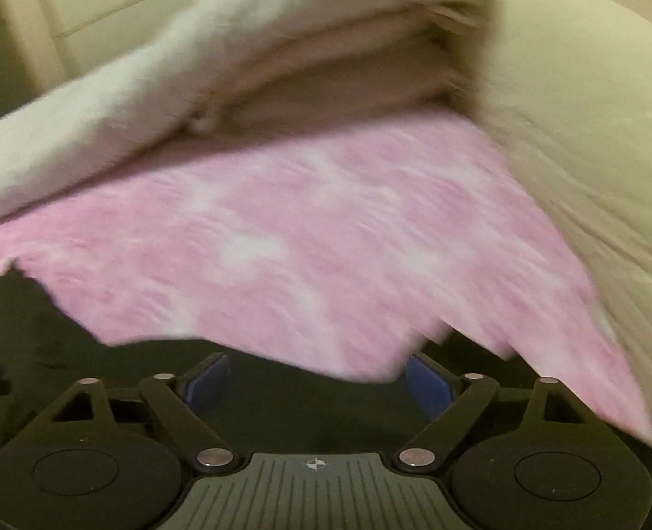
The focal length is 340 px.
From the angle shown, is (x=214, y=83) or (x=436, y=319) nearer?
(x=436, y=319)

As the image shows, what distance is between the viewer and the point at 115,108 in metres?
0.422

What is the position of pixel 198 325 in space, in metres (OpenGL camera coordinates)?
(-0.127, -0.059, -0.328)

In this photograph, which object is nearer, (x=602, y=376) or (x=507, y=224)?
(x=602, y=376)

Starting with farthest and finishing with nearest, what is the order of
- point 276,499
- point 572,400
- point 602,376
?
point 602,376 → point 572,400 → point 276,499

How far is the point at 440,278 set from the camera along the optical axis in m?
0.330

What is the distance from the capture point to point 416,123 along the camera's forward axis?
486 mm

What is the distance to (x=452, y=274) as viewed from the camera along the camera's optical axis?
0.331m

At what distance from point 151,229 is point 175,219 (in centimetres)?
3.6

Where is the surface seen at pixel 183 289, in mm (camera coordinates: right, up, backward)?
(-154, -25, -355)

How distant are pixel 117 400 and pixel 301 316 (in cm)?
25.2

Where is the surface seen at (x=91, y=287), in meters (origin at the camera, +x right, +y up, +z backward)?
(-0.296, -0.026, -0.369)

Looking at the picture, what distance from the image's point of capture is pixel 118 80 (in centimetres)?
40.7

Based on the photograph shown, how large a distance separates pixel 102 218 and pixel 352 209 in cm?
36.7

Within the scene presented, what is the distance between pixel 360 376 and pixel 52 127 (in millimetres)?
676

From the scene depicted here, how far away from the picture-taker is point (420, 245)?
1.169ft

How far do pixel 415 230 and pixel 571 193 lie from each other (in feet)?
0.637

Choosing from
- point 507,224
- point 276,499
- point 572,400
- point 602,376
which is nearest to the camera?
point 276,499

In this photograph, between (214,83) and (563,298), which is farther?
(214,83)

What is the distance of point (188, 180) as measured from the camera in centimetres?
46.6

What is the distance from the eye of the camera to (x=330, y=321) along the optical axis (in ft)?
1.038

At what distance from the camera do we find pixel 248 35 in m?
0.373

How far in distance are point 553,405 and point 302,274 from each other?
29.2 centimetres
